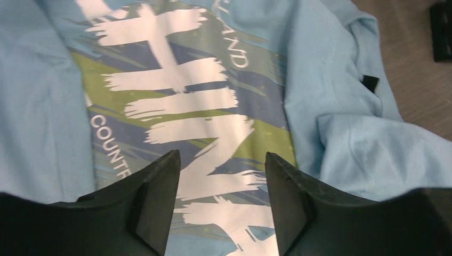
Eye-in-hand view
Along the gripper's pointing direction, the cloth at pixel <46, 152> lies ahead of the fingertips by 2.9 centimetres.
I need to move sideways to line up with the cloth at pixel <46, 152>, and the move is 15.1 centimetres to the left.
